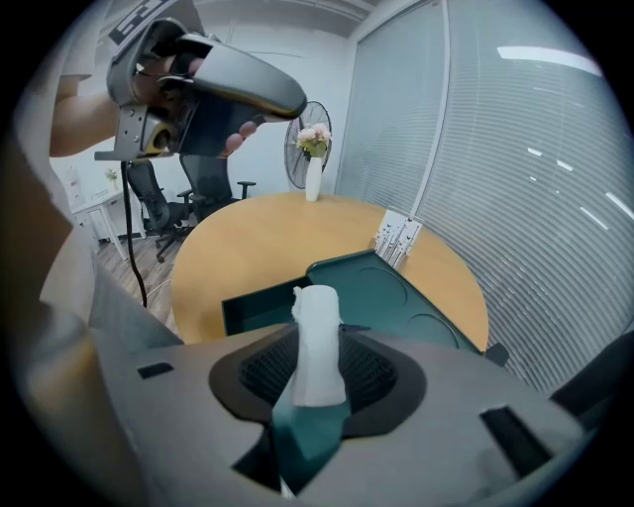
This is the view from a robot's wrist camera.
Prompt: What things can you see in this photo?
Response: I can see a round wooden table, a dark green tray, a white object in the gripper, a vase of flowers, a fan, black office chairs, blinds, and a person's hand with a gripper device.

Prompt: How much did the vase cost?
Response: The photo can't show what the vase cost, so I can't tell.

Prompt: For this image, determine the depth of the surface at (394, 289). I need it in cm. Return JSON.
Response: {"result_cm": 20.7}

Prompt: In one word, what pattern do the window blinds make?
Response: Striped

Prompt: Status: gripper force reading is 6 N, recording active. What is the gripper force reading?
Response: It is 6 N.

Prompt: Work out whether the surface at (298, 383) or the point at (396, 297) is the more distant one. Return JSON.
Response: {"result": "point at (396, 297)"}

